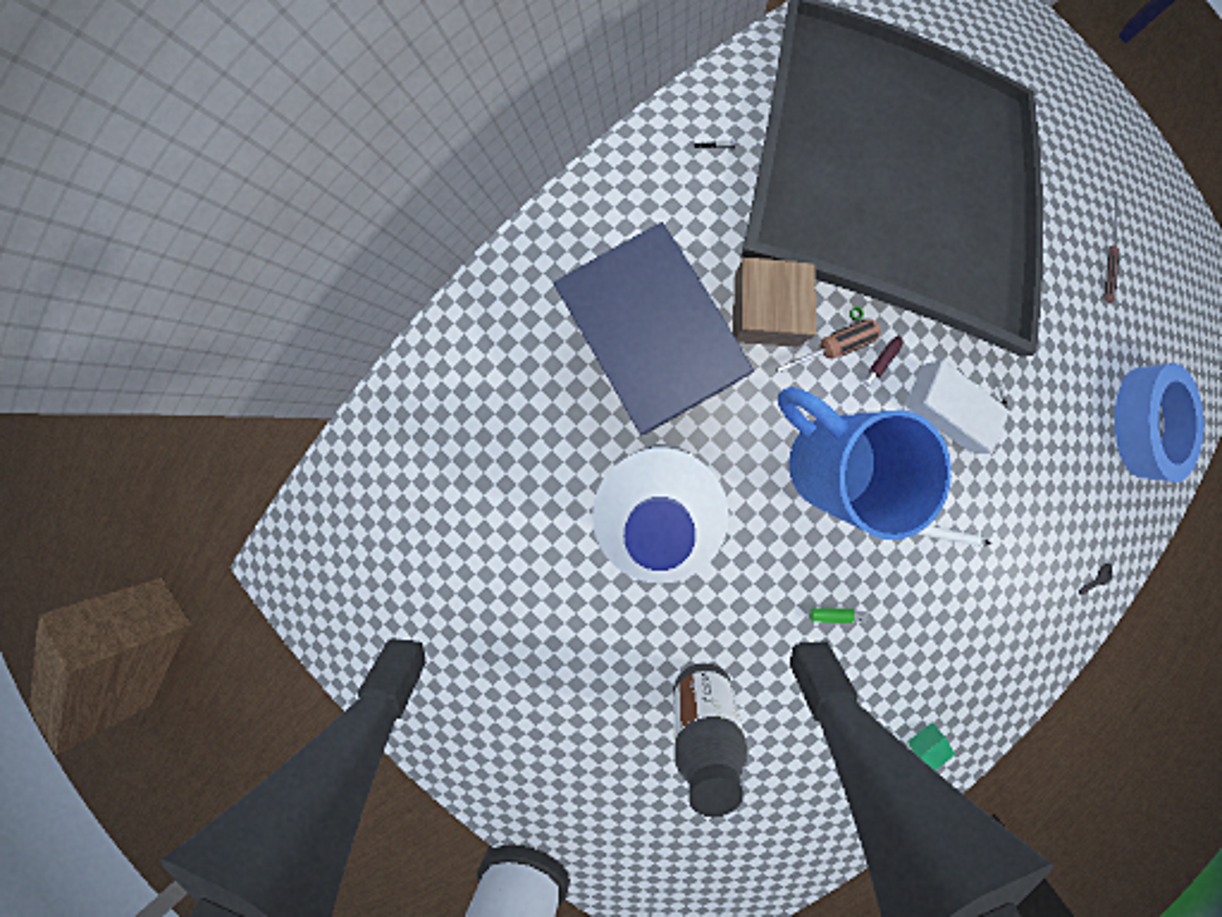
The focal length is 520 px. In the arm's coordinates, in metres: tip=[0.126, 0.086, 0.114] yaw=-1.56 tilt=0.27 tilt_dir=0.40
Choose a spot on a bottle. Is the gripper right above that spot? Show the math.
Bottle: pixel (659, 519)
Going straight down, the gripper lands at: (635, 551)
Error right in the picture ≈ 0.011 m
Error up in the picture ≈ 0.019 m
Picture right, in the arm's axes = (cos(yaw), sin(yaw)) = (cos(-1.56), sin(-1.56)) = (0.011, -1.000)
Picture up, in the arm's axes = (-sin(yaw), cos(yaw)) = (1.000, 0.011)
Move = error right · picture right + error up · picture up = 0.011 · (0.011, -1.000) + 0.019 · (1.000, 0.011) = (0.019, -0.011) m
New position = tip + move = (0.126, 0.086) + (0.019, -0.011) = (0.145, 0.075) m
Length of the move = √(0.019² + (-0.011)²) = 0.022 m
Lined up (within 0.02 m)? 0.022 ≥ 0.02, so no
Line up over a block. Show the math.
Block: pixel (774, 302)
Going straight down, the gripper lands at: (635, 551)
Error right in the picture ≈ 0.082 m
Error up in the picture ≈ 0.137 m
Picture right, in the arm's axes = (cos(yaw), sin(yaw)) = (cos(-1.56), sin(-1.56)) = (0.011, -1.000)
Picture up, in the arm's axes = (-sin(yaw), cos(yaw)) = (1.000, 0.011)
Move = error right · picture right + error up · picture up = 0.082 · (0.011, -1.000) + 0.137 · (1.000, 0.011) = (0.138, -0.080) m
New position = tip + move = (0.126, 0.086) + (0.138, -0.080) = (0.264, 0.006) m
Length of the move = √(0.138² + (-0.080)²) = 0.160 m
Lined up before the move (within 0.02 m)? 0.160 ≥ 0.02, so no
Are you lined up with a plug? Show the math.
Plug: pixel (836, 614)
Going straight down, the gripper lands at: (635, 551)
Error right in the picture ≈ 0.143 m
Error up in the picture ≈ -0.078 m
Picture right, in the arm's axes = (cos(yaw), sin(yaw)) = (cos(-1.56), sin(-1.56)) = (0.011, -1.000)
Picture up, in the arm's axes = (-sin(yaw), cos(yaw)) = (1.000, 0.011)
Move = error right · picture right + error up · picture up = 0.143 · (0.011, -1.000) + (-0.078) · (1.000, 0.011) = (-0.076, -0.144) m
New position = tip + move = (0.126, 0.086) + (-0.076, -0.144) = (0.050, -0.058) m
Length of the move = √((-0.076)² + (-0.144)²) = 0.163 m
Lined up (within 0.02 m)? 0.163 ≥ 0.02, so no
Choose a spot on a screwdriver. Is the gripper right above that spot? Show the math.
Screwdriver: pixel (843, 342)
Going straight down, the gripper lands at: (635, 551)
Error right in the picture ≈ 0.139 m
Error up in the picture ≈ 0.119 m
Picture right, in the arm's axes = (cos(yaw), sin(yaw)) = (cos(-1.56), sin(-1.56)) = (0.011, -1.000)
Picture up, in the arm's axes = (-sin(yaw), cos(yaw)) = (1.000, 0.011)
Move = error right · picture right + error up · picture up = 0.139 · (0.011, -1.000) + 0.119 · (1.000, 0.011) = (0.121, -0.138) m
New position = tip + move = (0.126, 0.086) + (0.121, -0.138) = (0.247, -0.052) m
Length of the move = √(0.121² + (-0.138)²) = 0.184 m
Lined up (within 0.02 m)? 0.184 ≥ 0.02, so no
